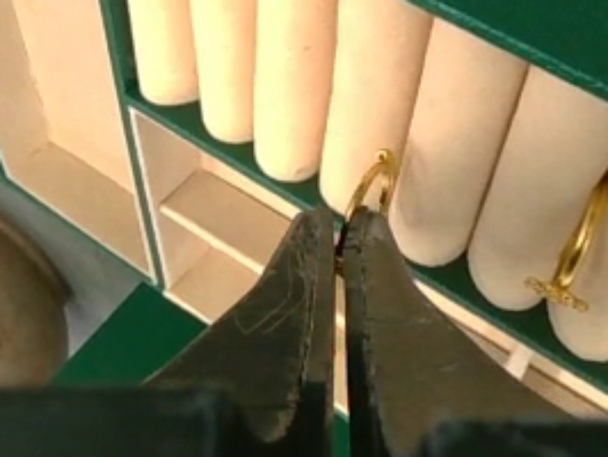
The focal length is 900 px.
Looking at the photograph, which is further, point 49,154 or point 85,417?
point 49,154

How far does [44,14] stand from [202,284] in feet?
0.284

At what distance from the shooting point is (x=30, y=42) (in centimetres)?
24.6

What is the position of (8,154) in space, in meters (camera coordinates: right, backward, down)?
(-0.090, -0.275, -0.023)

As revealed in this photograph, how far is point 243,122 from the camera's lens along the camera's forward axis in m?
0.179

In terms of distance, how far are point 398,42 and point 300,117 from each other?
3.4 centimetres

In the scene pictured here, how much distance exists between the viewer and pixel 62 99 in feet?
0.854

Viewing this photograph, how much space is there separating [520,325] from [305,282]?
0.218 feet

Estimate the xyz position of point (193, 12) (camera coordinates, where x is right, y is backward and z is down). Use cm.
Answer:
(-2.1, -16.3, -4.0)

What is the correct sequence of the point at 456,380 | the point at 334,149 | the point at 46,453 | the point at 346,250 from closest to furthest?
the point at 46,453 → the point at 456,380 → the point at 346,250 → the point at 334,149

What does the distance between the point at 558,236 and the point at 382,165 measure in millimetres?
33

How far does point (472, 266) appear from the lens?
0.546ft

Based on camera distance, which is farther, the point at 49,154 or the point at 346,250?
the point at 49,154

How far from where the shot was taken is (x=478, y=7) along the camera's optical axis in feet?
0.380

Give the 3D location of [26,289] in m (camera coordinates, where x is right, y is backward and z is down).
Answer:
(-0.115, -0.380, 0.024)

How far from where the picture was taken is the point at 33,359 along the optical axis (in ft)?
1.237

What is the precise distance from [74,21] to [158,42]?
0.194ft

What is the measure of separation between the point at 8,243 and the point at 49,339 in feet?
0.146

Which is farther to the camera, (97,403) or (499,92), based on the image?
(499,92)

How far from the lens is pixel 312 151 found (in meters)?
0.172

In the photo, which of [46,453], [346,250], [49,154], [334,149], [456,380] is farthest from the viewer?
[49,154]

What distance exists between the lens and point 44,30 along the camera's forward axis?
236mm

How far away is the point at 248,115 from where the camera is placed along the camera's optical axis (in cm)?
17.7
